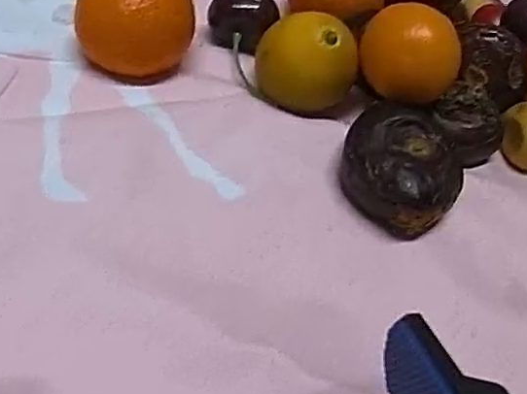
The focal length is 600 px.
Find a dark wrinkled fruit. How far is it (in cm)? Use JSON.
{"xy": [402, 175], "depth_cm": 17.9}
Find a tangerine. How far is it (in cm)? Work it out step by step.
Location: (131, 13)
Edge pixels: (74, 21), (195, 21)
Apparent size = 195 - 74 = 121 px
Physical size: about 4.5 cm
Depth = focal length * physical size / apparent size = 600 * 4.5 / 121 = 22.3 cm
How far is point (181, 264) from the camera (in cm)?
17.2
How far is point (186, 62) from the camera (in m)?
0.23
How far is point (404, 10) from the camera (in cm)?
19.6
